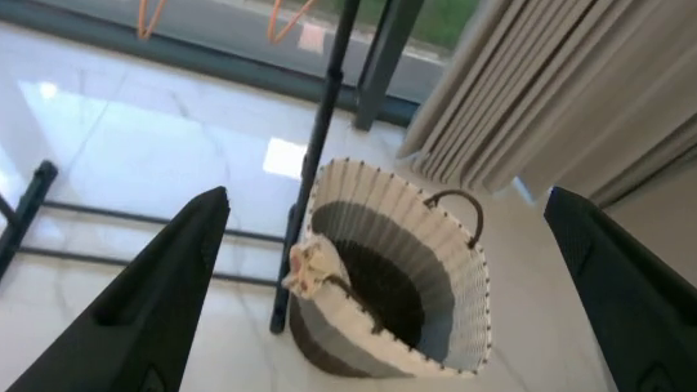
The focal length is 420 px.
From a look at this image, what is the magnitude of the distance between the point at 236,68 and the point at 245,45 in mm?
95

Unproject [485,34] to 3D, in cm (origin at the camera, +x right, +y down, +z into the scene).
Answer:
(40.6, -47.9, 123.5)

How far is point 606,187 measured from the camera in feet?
5.44

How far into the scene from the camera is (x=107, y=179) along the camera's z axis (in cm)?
130.1

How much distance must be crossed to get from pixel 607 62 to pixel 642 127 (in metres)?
0.39

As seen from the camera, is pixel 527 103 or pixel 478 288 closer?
pixel 478 288

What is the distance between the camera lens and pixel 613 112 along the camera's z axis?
145.3 centimetres

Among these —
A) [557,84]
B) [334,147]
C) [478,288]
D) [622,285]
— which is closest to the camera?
[622,285]

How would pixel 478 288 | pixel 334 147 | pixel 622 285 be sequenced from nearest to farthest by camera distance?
pixel 622 285
pixel 478 288
pixel 334 147

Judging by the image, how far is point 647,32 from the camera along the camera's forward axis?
3.998ft

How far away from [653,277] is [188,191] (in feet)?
4.48

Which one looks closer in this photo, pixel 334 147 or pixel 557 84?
pixel 557 84

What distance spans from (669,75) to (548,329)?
949 mm

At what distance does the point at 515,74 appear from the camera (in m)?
1.30

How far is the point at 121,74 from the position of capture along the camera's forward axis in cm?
153.6

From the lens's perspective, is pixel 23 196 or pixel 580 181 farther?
pixel 580 181

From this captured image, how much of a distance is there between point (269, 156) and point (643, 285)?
1.47 meters

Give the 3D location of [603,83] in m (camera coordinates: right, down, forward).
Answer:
(0.840, -0.371, 1.353)

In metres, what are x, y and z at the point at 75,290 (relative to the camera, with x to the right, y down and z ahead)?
(-0.738, 0.257, 1.114)

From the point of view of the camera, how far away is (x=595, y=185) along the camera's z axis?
1667mm

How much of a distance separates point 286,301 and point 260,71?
36.62 inches

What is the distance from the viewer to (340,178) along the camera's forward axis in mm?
1059

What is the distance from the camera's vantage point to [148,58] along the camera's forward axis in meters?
1.58
